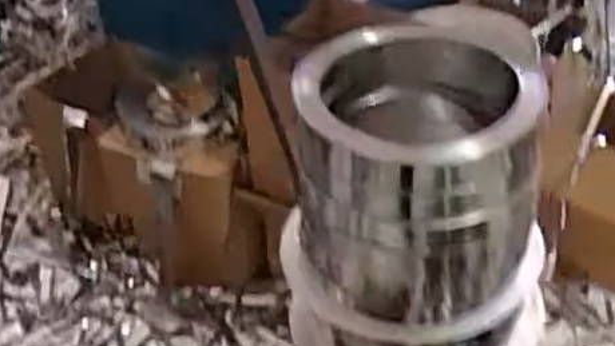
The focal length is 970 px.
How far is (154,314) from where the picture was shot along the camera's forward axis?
1790 mm

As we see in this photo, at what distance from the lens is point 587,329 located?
1.750 meters

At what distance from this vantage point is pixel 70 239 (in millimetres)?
1949

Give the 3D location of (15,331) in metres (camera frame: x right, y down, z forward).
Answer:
(-0.524, 0.289, 1.810)

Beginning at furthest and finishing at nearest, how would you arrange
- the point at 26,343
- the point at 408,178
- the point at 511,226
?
the point at 26,343 > the point at 511,226 > the point at 408,178

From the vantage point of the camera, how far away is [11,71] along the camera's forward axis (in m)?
2.304

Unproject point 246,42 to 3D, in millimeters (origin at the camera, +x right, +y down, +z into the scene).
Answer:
(-80, -176, 1339)

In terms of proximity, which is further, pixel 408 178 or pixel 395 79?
pixel 395 79

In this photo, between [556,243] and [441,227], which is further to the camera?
[556,243]

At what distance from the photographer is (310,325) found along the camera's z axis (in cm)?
110.1

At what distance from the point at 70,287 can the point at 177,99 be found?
420 millimetres

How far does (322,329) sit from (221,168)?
1.963ft

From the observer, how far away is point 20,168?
2.122 m

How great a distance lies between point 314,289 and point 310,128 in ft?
0.751

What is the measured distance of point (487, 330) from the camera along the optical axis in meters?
1.001

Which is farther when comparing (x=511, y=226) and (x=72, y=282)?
(x=72, y=282)

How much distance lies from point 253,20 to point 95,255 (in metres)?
0.792

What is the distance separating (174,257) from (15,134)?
546 mm

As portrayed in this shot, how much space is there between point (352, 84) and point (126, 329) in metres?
0.829

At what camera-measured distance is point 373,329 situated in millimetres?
1015

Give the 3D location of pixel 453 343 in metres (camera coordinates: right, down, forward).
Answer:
(0.152, 0.178, 0.996)

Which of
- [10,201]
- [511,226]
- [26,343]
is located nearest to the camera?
[511,226]

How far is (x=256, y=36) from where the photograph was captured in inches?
50.44
